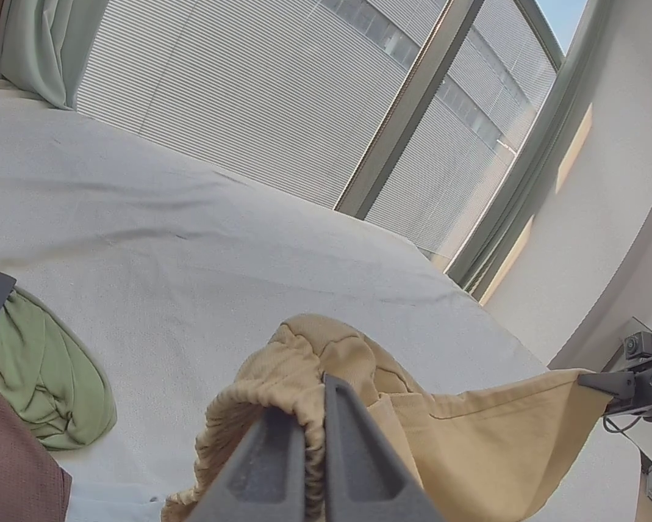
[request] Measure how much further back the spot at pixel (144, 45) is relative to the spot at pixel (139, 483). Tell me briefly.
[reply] 2.1 feet.
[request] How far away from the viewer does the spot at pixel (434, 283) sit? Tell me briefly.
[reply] I'd say 4.0 feet.
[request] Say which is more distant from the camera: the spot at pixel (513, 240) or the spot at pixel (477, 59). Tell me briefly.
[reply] The spot at pixel (513, 240) lies farther out.
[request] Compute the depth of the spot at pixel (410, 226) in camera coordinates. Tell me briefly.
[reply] 5.9 feet, roughly.
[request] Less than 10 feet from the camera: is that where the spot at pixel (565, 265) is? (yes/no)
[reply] yes
